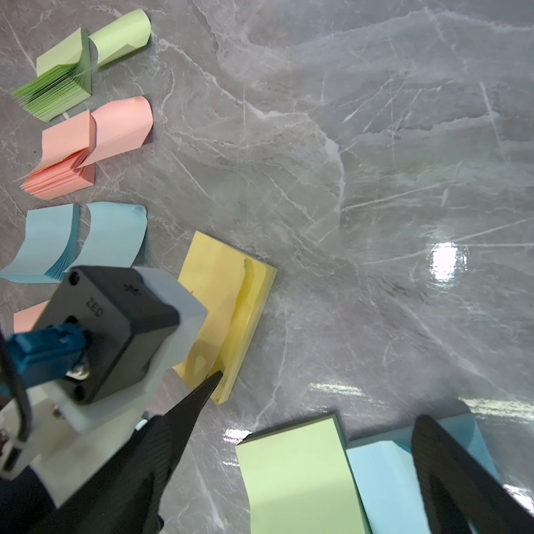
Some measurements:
Which direction should the gripper move sideways to give the pink page at (123, 117) a wide berth?
right

As the image shows it, is the pink page at (123, 117) left or right of the green page at (296, 470)?
left

Toward the thin curled blue page at (46, 251): must the green page at (296, 470) shift left or right in the frame?
left

Which way, up or down in the image, would the pink page at (123, 117) have to slide to end up at the green page at (296, 470)?
down

